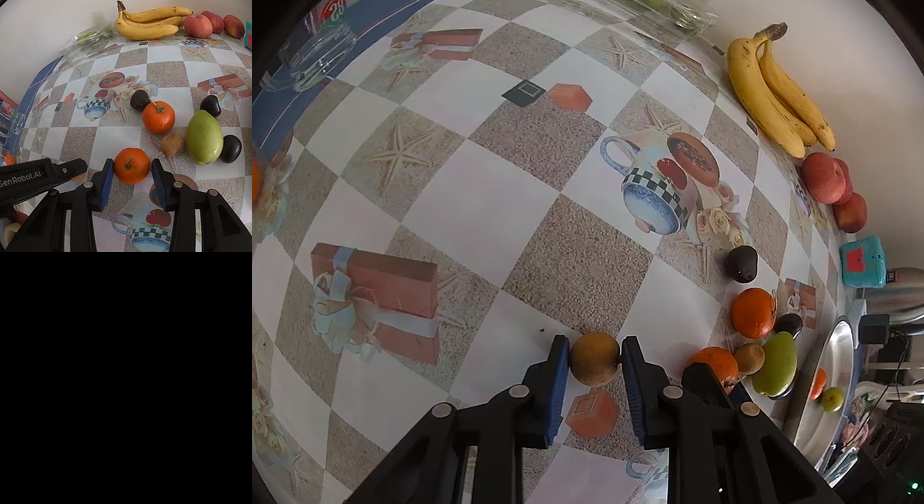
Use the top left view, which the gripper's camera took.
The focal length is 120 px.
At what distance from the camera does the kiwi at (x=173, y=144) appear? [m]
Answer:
About 0.110 metres.
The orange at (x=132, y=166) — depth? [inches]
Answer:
Estimated at 4.2 inches.
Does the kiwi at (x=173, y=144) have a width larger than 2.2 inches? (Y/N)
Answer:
N.
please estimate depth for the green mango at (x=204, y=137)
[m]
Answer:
0.090 metres from the camera.
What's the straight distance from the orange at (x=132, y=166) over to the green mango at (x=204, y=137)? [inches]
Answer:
It's about 2.7 inches.
